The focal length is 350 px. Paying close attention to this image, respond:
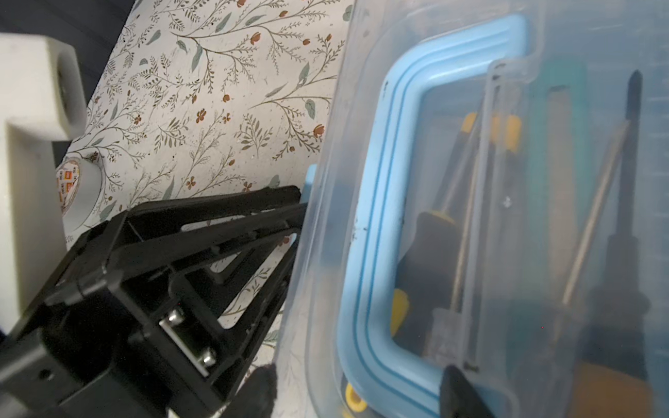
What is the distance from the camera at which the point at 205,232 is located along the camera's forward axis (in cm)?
13.7

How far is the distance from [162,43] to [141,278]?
19.21 inches

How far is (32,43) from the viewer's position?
11.3 cm

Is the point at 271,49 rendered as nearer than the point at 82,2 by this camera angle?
Yes

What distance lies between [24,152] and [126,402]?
83 mm

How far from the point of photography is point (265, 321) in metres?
0.149

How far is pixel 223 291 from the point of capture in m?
0.184

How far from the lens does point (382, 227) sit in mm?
141

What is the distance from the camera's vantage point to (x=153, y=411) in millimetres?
118

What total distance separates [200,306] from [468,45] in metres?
0.138

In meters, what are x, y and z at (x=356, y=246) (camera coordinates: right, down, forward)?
(0.010, 0.014, 0.143)

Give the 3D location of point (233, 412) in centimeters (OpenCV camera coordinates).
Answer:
(-2.2, 4.1, 8.0)

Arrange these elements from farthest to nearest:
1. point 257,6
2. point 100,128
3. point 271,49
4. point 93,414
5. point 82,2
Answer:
1. point 82,2
2. point 100,128
3. point 257,6
4. point 271,49
5. point 93,414

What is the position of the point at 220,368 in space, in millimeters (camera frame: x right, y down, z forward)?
(-42, 56, 138)

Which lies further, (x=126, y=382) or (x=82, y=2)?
(x=82, y=2)

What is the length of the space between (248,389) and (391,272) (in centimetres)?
7.1

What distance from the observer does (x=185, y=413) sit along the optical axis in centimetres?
13.4

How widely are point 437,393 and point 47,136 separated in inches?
6.08

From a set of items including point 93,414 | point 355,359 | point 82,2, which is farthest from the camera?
point 82,2

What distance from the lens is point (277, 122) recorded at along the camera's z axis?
34.3 centimetres

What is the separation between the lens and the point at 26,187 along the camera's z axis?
0.401 ft

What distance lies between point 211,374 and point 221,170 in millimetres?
258

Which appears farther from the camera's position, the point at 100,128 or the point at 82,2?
the point at 82,2
